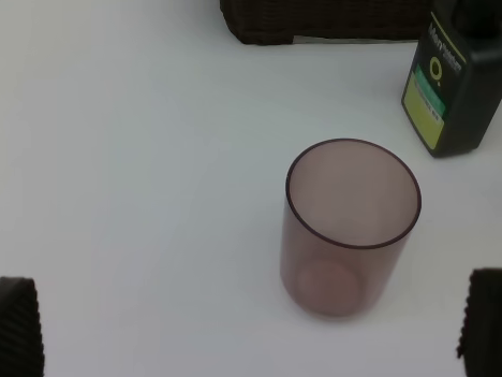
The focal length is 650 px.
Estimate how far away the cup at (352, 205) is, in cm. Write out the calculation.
Actual size: about 10.0 cm
Edges: (345, 316), (357, 140)
Size in pixels = sqrt((357 - 345)^2 + (316 - 140)^2) = 176 px
Depth = focal length * actual size / size in pixels = 650 * 10.0 / 176 = 36.9 cm
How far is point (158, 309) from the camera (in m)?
0.38
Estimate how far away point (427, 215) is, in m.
0.43
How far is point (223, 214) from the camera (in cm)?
42.6
